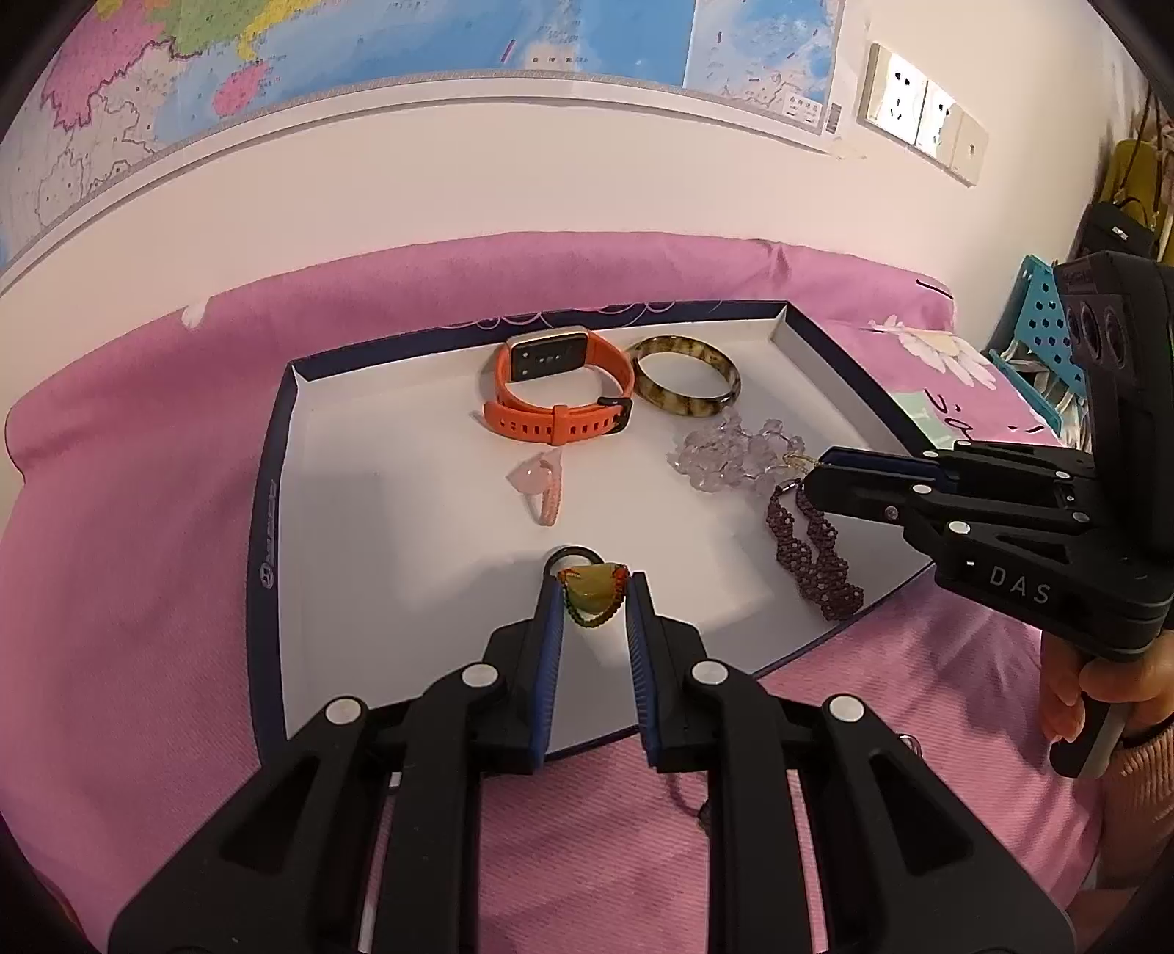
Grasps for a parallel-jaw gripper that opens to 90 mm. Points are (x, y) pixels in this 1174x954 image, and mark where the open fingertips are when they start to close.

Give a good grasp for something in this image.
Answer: [[837, 595], [867, 647]]

